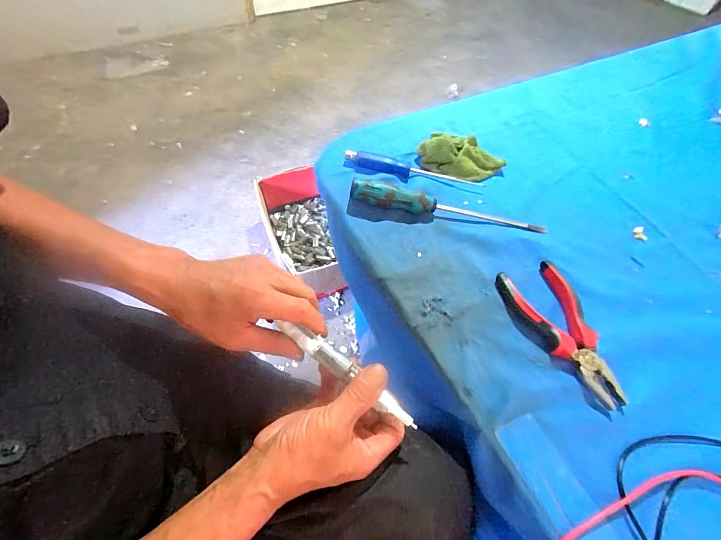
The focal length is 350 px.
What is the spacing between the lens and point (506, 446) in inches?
12.12

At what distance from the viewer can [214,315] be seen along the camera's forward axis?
0.293 meters

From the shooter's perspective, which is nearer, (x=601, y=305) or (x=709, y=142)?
(x=601, y=305)

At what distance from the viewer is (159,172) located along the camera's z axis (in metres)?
1.323

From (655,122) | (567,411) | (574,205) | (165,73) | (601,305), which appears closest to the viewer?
(567,411)

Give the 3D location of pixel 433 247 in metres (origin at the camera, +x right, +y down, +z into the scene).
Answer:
(0.088, -0.027, 0.418)

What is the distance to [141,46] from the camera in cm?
175.4

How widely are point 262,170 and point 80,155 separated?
70.7cm

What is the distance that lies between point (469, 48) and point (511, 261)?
2.041 metres

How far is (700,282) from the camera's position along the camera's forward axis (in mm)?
419

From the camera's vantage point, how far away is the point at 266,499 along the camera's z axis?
0.258m

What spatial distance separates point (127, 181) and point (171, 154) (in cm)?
19.1

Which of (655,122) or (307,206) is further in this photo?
(307,206)

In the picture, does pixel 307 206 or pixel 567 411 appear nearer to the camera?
pixel 567 411

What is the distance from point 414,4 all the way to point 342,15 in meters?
0.464

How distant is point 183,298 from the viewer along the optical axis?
293mm

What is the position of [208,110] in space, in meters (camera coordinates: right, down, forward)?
(-0.659, -0.690, 1.513)

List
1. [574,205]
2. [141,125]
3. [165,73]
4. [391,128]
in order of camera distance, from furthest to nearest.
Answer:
[165,73] > [141,125] > [391,128] > [574,205]

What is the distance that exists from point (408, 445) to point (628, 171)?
1.687 ft

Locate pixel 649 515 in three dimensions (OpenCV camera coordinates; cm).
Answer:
(23.6, 20.1, 28.6)

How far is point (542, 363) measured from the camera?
34.8 centimetres

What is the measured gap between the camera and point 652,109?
0.612 m

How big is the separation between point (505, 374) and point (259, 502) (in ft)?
0.793
